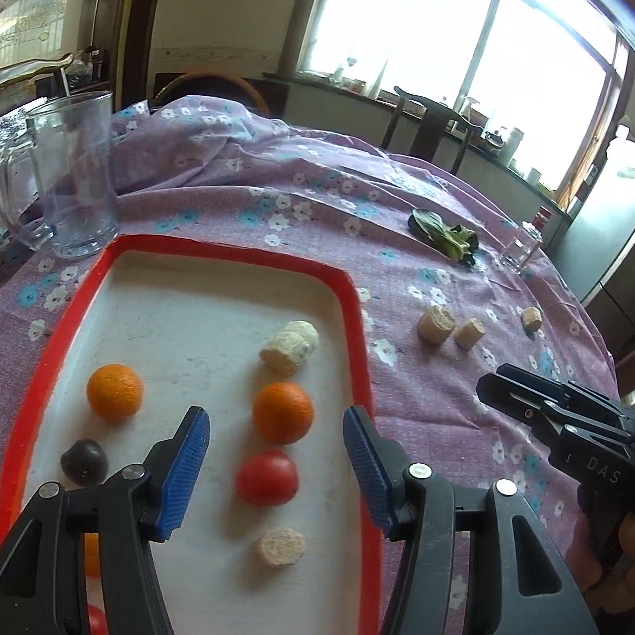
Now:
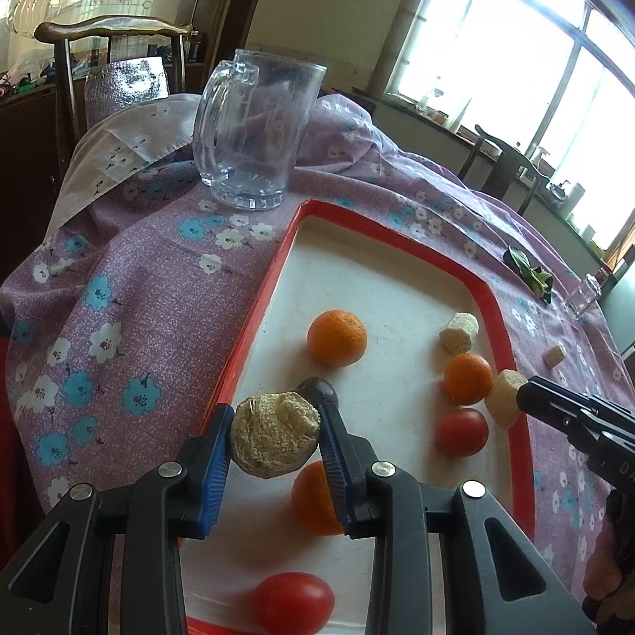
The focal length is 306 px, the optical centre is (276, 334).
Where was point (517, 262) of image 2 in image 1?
[424, 227]
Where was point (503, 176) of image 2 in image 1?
[432, 133]
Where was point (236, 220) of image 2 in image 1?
[66, 274]
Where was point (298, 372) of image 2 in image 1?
[90, 428]
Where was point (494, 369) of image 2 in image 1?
[345, 384]
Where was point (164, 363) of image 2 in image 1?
[0, 432]
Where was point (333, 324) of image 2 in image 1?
[95, 385]
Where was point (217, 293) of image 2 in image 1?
[36, 360]
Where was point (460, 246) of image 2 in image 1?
[339, 226]
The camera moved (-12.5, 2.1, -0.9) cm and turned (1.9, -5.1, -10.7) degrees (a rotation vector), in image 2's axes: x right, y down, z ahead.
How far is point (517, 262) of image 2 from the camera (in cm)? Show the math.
Match in image 1: (424, 227)
Lens distortion: too large to triangulate
Depth: about 37.4 cm
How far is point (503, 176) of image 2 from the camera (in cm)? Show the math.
Match in image 1: (432, 133)
Lens distortion: too large to triangulate
Depth: about 103.2 cm
